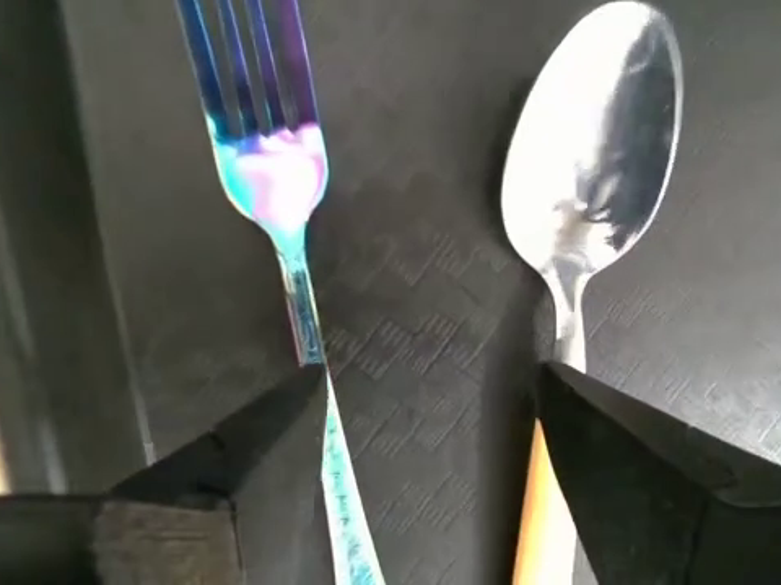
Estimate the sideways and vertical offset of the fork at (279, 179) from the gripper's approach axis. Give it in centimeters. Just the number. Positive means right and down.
-3.7, -3.7
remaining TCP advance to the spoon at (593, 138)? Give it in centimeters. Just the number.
3.6
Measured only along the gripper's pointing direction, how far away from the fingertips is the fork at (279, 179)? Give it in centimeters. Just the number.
2.9
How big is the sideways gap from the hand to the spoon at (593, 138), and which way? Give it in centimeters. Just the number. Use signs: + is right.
+3.8
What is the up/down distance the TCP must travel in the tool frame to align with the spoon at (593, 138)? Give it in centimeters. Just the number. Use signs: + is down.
-4.6
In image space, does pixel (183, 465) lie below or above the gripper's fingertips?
below
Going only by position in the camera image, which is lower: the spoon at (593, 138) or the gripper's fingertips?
the gripper's fingertips
